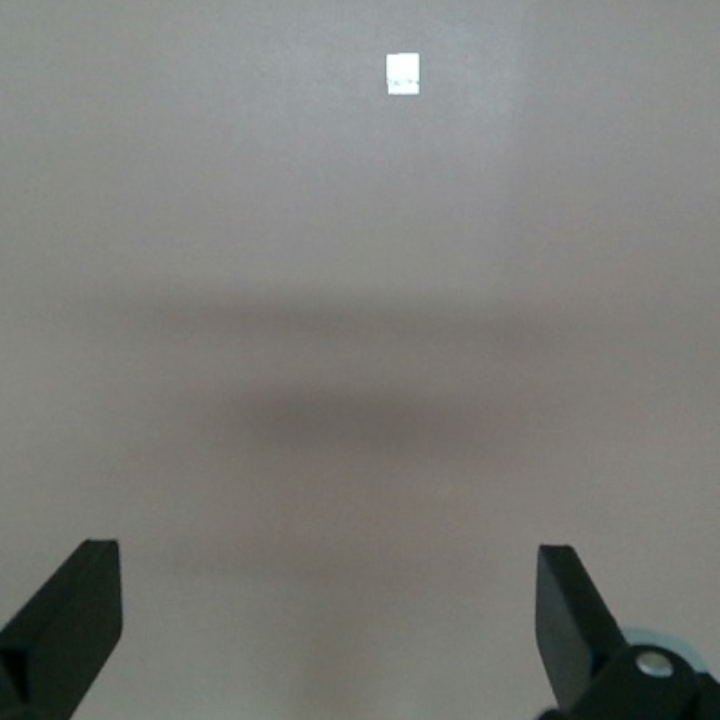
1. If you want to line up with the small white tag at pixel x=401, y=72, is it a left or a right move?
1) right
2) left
1) right
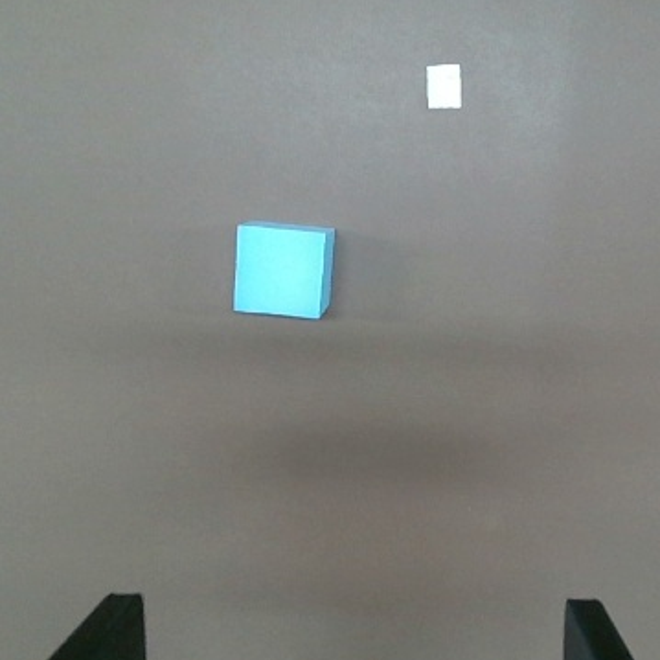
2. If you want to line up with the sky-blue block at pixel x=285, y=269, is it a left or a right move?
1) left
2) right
1) left
